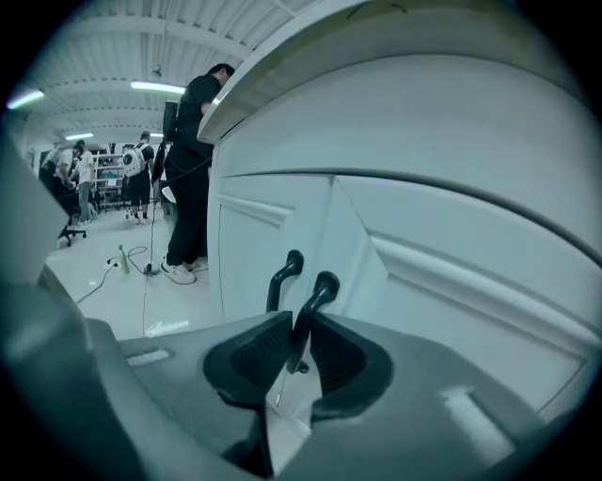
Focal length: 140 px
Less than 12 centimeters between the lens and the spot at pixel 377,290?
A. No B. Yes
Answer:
B. Yes
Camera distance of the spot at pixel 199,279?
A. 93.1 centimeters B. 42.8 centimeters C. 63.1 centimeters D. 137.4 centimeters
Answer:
A. 93.1 centimeters
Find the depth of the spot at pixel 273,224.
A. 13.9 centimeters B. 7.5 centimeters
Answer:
A. 13.9 centimeters
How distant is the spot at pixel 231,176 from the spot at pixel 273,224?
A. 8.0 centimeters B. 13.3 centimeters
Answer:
B. 13.3 centimeters
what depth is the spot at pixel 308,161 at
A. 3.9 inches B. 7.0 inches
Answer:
A. 3.9 inches
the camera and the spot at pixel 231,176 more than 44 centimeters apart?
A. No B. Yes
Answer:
A. No
